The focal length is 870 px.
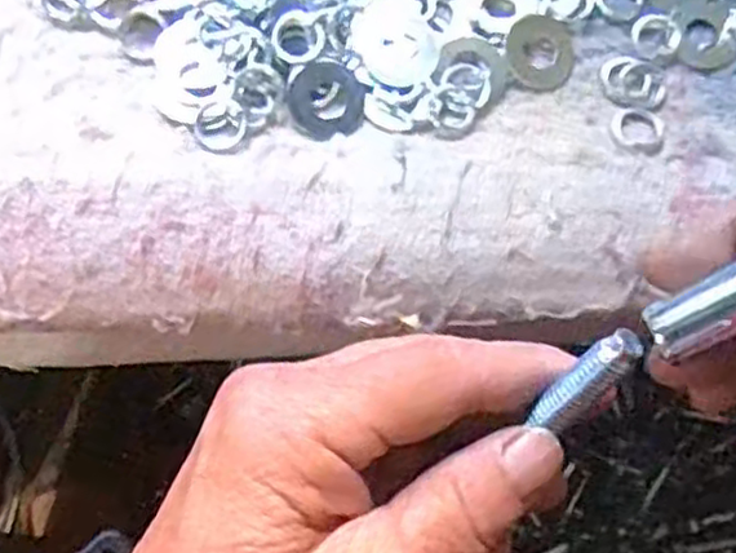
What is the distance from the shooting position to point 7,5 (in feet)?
0.80

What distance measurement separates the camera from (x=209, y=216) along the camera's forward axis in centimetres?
22.1

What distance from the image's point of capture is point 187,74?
23.5 centimetres

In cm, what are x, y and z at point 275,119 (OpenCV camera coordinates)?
(-2.5, -4.3, 23.7)

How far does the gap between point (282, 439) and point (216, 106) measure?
0.338ft

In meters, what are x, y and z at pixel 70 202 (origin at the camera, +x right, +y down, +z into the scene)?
(-0.075, -0.019, 0.218)

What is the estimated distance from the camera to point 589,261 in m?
0.23

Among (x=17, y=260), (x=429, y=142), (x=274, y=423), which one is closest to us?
(x=274, y=423)

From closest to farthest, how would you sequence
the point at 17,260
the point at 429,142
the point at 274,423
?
the point at 274,423 < the point at 17,260 < the point at 429,142

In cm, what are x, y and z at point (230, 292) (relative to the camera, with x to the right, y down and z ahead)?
(-3.5, 0.4, 22.2)

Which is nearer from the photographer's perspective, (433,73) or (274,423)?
(274,423)

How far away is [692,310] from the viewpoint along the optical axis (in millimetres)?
177

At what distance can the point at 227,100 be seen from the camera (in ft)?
0.77

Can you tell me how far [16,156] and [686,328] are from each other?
0.17 metres

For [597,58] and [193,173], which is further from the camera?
[597,58]

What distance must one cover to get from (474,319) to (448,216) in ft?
0.09

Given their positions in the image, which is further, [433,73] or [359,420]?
[433,73]

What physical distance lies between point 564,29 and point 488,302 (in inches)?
3.42

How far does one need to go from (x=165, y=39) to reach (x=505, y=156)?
99 mm

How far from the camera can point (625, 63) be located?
0.827 ft

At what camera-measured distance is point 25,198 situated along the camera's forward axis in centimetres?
21.6

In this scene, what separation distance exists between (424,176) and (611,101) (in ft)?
0.20

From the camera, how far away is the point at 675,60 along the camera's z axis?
255 mm
